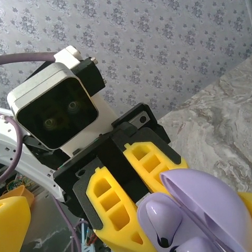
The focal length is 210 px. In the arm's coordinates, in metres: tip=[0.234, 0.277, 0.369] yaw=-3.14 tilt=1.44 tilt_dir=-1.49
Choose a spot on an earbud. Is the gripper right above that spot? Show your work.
Earbud: pixel (161, 222)
Where the gripper would land: (137, 211)
Gap right in the image ≈ 0.011 m
Gap up in the image ≈ -0.009 m
Image right, in the arm's axes = (cos(yaw), sin(yaw)) = (cos(-3.14), sin(-3.14)) = (-1.000, -0.002)
Image up, in the arm's axes = (-sin(yaw), cos(yaw)) = (0.002, -1.000)
Move = gap right × image right + gap up × image up = 0.011 × (-1.000, -0.002) + (-0.009) × (0.002, -1.000) = (-0.011, 0.009) m
Target = tip + move = (0.234, 0.277) + (-0.011, 0.009) = (0.223, 0.286) m
Distance to move = √((-0.011)² + 0.009²) = 0.014 m
Lined up (within 0.02 m)? 0.014 < 0.02, so yes
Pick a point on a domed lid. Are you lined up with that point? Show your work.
Domed lid: pixel (211, 207)
Where the gripper would land: (137, 211)
Gap right in the image ≈ 0.033 m
Gap up in the image ≈ -0.013 m
Image right, in the arm's axes = (cos(yaw), sin(yaw)) = (cos(-3.14), sin(-3.14)) = (-1.000, -0.002)
Image up, in the arm's axes = (-sin(yaw), cos(yaw)) = (0.002, -1.000)
Move = gap right × image right + gap up × image up = 0.033 × (-1.000, -0.002) + (-0.013) × (0.002, -1.000) = (-0.033, 0.013) m
Target = tip + move = (0.234, 0.277) + (-0.033, 0.013) = (0.201, 0.290) m
Distance to move = √((-0.033)² + 0.013²) = 0.035 m
Lined up (within 0.02 m)? 0.035 ≥ 0.02, so no
